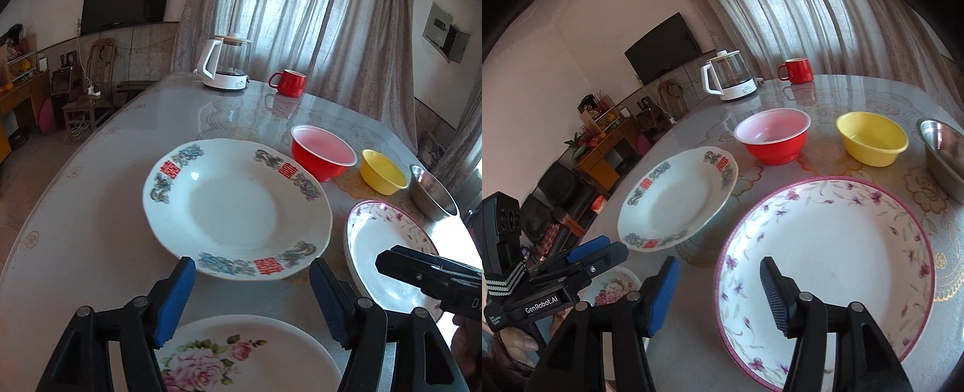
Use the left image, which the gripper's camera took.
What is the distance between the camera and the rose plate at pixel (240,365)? Maybe 11.9 centimetres.
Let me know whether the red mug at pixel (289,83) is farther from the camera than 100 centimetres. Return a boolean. false
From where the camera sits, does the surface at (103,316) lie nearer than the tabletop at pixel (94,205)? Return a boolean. true
